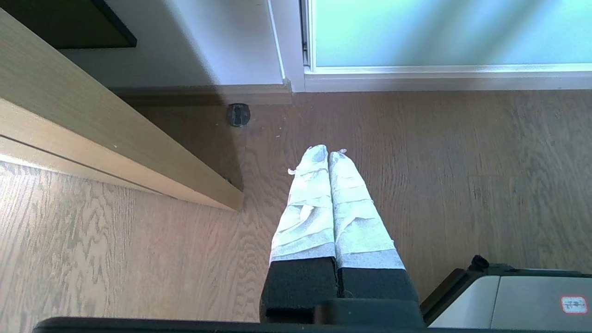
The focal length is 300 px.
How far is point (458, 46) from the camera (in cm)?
61.8
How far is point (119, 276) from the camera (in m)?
0.68
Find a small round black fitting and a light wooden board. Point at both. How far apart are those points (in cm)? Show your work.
Small round black fitting: pixel (238, 114), depth ≈ 76.3 cm
Light wooden board: pixel (93, 134), depth ≈ 23.2 cm
Difference in the image plane ≈ 11.7 cm
Depth difference = 76.3 - 23.2 = 53.1 cm
Straight-line distance = √(difference in the image plane² + depth difference²) = √(11.7² + 53.1²) = 54.4 cm
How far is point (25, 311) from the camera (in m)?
0.67
